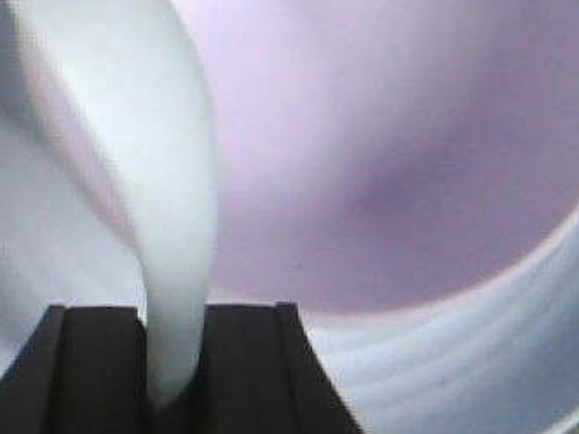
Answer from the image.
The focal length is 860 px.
the surface at (112, 222) distance from viewpoint (inches):
7
the surface at (379, 284) distance from viewpoint (inches):
8
the surface at (333, 302) distance from viewpoint (inches):
7
the surface at (415, 2) distance from viewpoint (inches):
9
the surface at (470, 166) distance from viewpoint (inches):
9
the surface at (370, 429) distance from viewpoint (inches):
9
